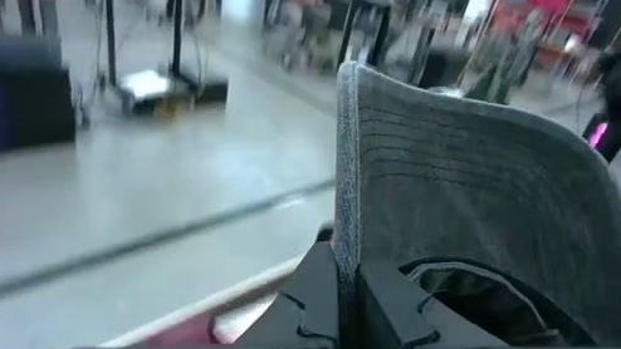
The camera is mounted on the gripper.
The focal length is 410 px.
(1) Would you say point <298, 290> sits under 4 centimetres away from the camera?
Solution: No
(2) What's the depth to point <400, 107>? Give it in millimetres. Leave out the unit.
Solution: 165
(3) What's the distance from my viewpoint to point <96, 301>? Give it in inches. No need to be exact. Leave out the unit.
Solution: 62
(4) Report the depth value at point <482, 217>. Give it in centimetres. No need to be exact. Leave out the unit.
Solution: 17
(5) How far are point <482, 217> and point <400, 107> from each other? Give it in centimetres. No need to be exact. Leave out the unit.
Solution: 6
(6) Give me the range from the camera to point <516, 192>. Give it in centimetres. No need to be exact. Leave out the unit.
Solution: 17
